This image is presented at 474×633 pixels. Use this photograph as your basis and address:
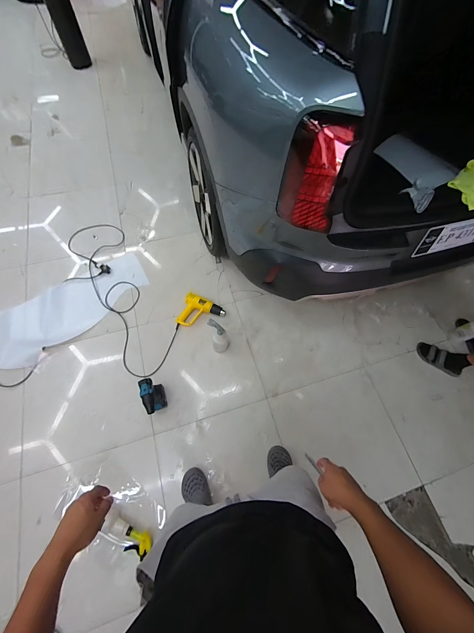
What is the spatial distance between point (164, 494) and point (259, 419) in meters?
0.55

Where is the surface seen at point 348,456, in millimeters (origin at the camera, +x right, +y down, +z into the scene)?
(558, 696, 1291)

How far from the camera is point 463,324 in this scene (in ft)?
4.85

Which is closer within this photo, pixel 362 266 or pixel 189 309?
pixel 362 266

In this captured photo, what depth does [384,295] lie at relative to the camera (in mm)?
1627

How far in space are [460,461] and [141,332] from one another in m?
1.78

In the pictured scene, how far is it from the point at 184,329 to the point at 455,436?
1.52 m

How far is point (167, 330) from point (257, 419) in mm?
713

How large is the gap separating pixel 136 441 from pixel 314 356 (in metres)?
1.04

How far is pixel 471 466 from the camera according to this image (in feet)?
4.10

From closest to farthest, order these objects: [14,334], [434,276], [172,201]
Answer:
[14,334]
[434,276]
[172,201]

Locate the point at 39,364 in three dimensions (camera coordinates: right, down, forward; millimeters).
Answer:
(-1078, 260, 1403)

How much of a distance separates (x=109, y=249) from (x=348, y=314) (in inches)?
62.28

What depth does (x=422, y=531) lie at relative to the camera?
1.16 metres

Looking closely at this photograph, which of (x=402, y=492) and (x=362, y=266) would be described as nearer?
(x=362, y=266)

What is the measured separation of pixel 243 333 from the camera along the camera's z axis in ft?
4.92

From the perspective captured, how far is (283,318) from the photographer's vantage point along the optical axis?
60.32 inches

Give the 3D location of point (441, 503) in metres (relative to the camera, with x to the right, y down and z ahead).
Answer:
(0.948, 0.866, 1.199)

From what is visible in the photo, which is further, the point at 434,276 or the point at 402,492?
the point at 434,276

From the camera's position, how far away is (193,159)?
1.40m

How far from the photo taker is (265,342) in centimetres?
149.4

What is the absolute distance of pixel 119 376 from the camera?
1.42m

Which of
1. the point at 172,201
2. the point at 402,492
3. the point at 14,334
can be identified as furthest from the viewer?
the point at 172,201
